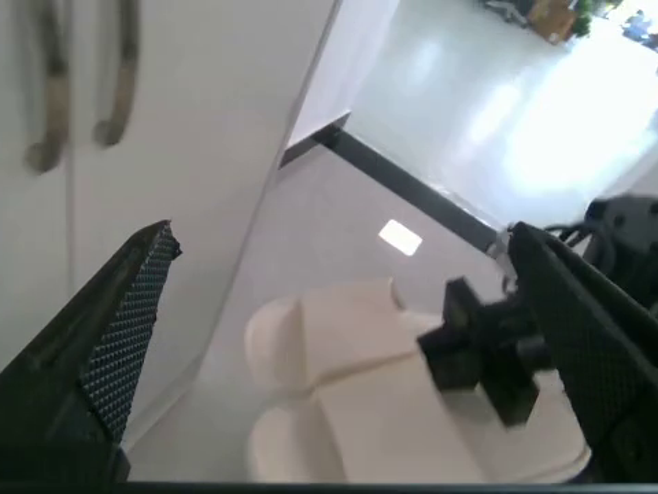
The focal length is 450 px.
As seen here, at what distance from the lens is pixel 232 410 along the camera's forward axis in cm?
90.9

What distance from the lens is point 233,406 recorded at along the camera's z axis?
2.996 ft

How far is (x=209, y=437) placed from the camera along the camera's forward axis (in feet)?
2.782

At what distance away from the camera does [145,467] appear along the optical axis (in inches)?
30.34

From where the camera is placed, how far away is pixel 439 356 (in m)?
0.309

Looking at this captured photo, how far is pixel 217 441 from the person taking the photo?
85.3 centimetres
